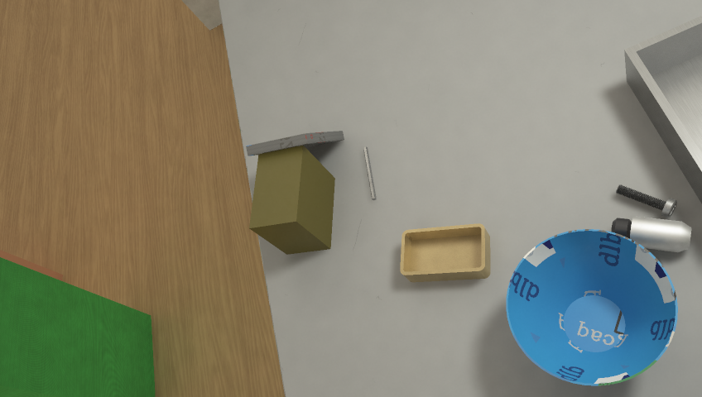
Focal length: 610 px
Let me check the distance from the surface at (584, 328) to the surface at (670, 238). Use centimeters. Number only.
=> 9.2
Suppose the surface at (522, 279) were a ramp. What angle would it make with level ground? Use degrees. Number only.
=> 65
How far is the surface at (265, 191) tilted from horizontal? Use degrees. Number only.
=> 0
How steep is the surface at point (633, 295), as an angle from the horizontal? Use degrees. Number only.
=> 57
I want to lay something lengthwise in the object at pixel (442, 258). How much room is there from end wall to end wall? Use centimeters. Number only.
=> 6.8
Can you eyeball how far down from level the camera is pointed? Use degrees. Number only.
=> 54
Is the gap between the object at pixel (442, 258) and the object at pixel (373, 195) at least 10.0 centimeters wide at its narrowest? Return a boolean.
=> False
